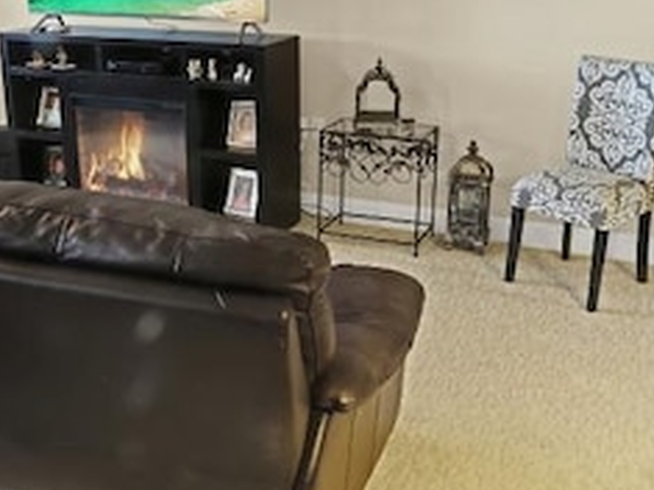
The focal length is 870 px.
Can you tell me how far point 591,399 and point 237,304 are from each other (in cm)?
169

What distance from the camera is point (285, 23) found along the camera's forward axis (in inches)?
169

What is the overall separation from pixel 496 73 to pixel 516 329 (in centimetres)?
130

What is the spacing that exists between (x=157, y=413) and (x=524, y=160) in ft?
9.08

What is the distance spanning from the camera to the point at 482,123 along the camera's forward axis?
4.09 metres

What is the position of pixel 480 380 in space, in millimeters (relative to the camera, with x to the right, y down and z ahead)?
(503, 441, 2927)

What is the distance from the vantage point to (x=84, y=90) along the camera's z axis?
4.18 m

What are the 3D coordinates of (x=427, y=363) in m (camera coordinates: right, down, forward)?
(0.34, 0.40, 3.03)

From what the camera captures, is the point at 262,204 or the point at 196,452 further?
the point at 262,204

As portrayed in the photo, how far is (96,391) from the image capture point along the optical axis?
5.62 feet

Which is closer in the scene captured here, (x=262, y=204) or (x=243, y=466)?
(x=243, y=466)

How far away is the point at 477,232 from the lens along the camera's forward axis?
13.3 feet

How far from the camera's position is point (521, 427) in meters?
2.66

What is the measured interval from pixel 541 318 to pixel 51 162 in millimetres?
2736

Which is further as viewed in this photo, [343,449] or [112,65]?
[112,65]

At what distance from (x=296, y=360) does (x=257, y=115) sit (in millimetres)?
2603

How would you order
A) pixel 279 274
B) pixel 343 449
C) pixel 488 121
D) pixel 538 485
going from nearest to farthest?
pixel 279 274 → pixel 343 449 → pixel 538 485 → pixel 488 121

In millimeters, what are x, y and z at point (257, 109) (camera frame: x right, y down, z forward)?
(-330, -638, 4025)

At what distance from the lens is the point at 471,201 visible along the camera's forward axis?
4022mm

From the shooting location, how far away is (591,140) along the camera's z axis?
12.0ft

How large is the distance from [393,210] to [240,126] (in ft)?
2.92

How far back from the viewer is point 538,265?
12.9ft

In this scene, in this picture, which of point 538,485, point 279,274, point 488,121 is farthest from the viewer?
point 488,121
